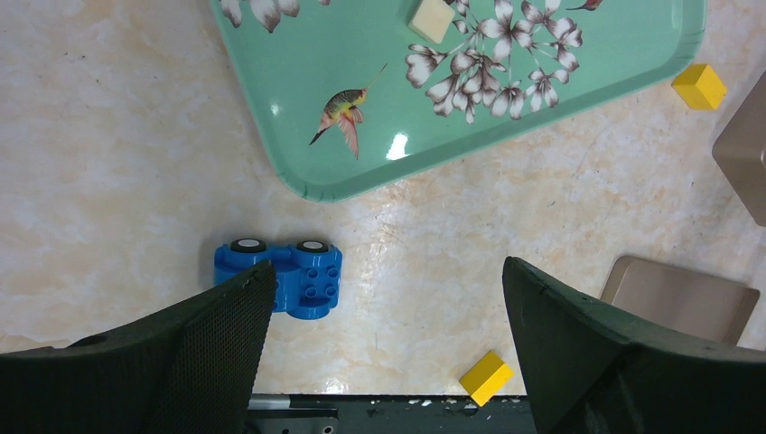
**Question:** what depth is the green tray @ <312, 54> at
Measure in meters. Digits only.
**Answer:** 0.278

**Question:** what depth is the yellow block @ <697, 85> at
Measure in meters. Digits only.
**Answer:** 0.401

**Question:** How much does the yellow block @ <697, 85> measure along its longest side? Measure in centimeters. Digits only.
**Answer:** 5.5

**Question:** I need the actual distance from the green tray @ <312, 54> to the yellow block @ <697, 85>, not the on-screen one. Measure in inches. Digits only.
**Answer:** 15.6

